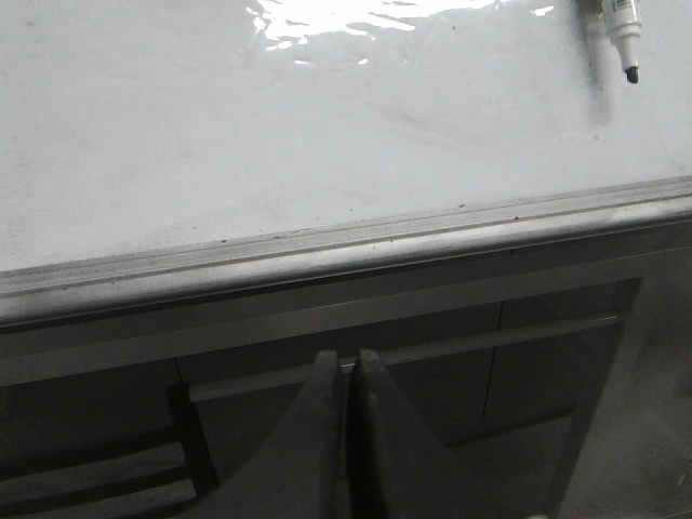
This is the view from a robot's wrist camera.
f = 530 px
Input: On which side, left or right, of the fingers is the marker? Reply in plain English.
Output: The marker? right.
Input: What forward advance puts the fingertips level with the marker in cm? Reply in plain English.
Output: Approx. 17.7 centimeters.
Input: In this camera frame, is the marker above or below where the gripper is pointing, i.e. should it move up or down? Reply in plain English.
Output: Up, in the image.
